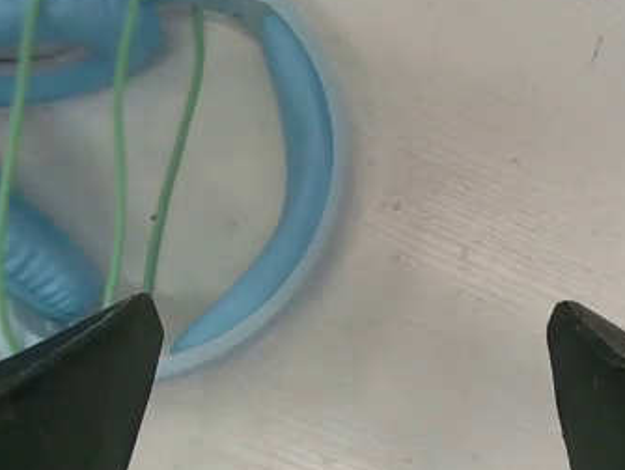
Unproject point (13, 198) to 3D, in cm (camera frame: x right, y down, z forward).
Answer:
(-11.4, -1.4, 29.3)

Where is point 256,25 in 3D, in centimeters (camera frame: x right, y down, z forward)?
(-2.4, -9.1, 32.0)

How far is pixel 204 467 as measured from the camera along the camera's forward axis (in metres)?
0.34

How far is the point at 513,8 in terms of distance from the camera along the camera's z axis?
1.065ft

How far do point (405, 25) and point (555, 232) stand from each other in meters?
0.12

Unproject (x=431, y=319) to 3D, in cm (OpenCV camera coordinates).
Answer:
(5.4, 3.8, 32.3)

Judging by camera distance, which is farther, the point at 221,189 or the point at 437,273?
the point at 221,189

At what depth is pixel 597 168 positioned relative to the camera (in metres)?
0.31

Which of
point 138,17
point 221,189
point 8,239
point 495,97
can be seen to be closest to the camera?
point 8,239

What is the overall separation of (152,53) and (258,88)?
4.9 centimetres

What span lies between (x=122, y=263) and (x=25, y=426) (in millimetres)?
253

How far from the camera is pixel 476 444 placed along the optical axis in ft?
1.04

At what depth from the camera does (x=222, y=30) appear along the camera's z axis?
350 mm

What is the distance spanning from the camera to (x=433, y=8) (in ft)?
1.09

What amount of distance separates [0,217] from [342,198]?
0.14 metres

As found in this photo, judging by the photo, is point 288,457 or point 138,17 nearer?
point 138,17

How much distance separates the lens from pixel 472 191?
0.32m

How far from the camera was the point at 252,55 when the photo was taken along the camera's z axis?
34.6cm

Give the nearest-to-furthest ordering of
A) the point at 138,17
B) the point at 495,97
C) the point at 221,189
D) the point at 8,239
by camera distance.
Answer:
the point at 8,239 < the point at 138,17 < the point at 495,97 < the point at 221,189

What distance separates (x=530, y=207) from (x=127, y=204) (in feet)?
0.61

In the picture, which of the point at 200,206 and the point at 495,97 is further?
the point at 200,206

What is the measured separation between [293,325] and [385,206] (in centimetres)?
6.8

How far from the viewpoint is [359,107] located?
335 millimetres
